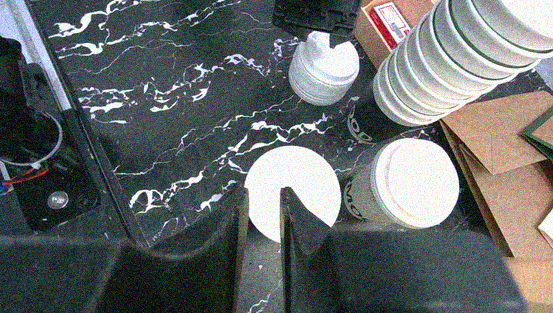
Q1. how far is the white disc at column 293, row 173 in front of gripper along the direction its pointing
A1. about 6.4 centimeters

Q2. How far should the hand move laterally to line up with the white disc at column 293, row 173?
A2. right: 2.3 centimeters

